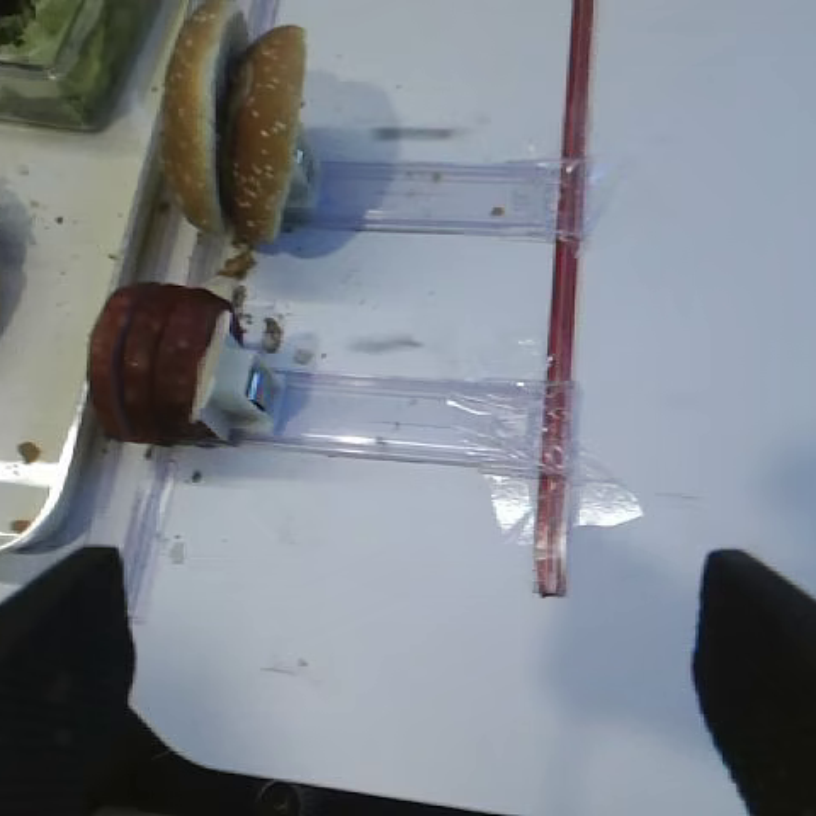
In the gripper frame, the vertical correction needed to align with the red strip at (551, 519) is 9.4 centimeters down.
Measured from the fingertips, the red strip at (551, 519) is 21.2 centimeters away.
